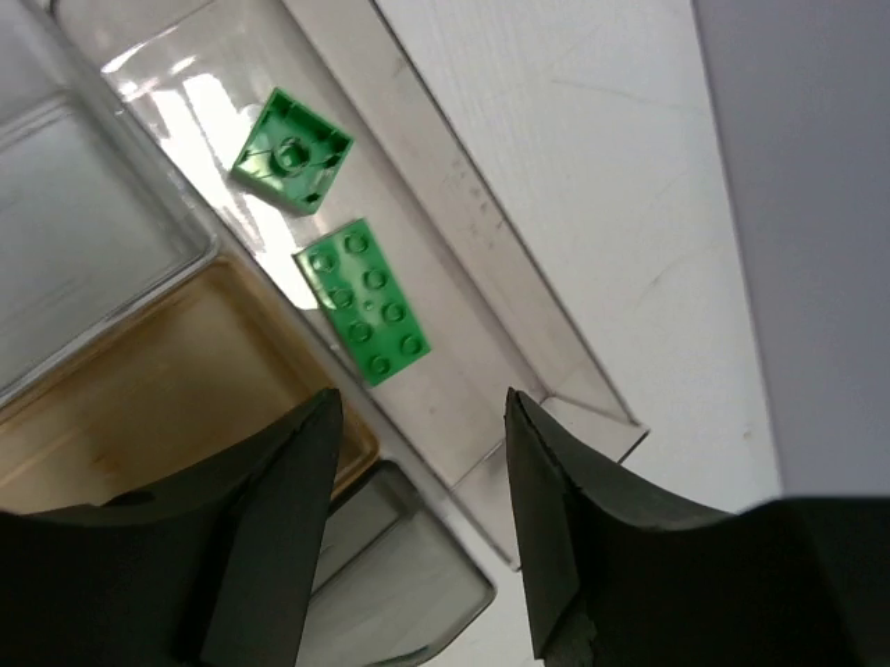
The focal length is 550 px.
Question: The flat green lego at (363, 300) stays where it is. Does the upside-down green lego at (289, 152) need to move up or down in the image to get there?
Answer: down

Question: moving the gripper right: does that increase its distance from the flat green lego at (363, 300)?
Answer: yes

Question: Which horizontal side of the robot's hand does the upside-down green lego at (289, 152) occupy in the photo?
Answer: left

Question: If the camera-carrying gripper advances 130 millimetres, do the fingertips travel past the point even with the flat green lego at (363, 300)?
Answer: yes

